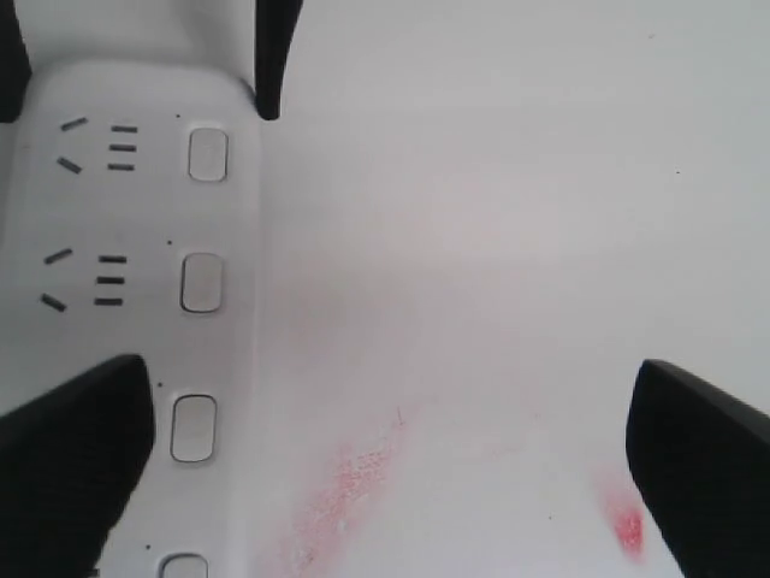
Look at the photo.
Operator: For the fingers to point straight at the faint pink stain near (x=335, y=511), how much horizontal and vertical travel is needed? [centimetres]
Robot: 1.7 centimetres left, 7.3 centimetres down.
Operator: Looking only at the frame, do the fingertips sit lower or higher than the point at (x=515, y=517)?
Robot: Higher.
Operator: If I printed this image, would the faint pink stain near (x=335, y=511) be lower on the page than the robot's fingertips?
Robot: Yes.
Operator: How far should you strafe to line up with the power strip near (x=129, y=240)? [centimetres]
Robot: 7.7 centimetres left.
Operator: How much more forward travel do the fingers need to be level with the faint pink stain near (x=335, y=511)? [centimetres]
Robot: 5.7 centimetres.
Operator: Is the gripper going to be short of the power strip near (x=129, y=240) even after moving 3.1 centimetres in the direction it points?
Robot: Yes.
